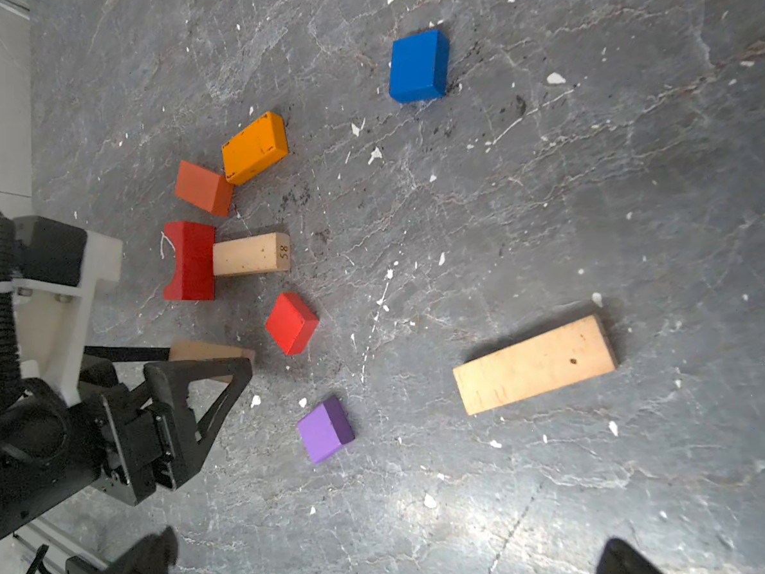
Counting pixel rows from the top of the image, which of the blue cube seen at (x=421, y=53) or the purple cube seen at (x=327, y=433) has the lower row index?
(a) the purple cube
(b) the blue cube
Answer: (b)
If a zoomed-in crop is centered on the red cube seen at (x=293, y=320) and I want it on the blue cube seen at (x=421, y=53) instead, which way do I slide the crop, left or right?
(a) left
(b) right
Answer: (b)
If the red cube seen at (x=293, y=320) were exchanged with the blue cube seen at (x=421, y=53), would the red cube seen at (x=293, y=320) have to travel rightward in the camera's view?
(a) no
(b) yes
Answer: (b)
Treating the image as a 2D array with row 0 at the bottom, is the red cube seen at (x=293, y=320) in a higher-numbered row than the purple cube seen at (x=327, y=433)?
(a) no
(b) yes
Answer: (b)
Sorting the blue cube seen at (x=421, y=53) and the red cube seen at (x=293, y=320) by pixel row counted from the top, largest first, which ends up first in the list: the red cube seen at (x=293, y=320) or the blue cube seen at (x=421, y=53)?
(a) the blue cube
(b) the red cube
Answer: (b)
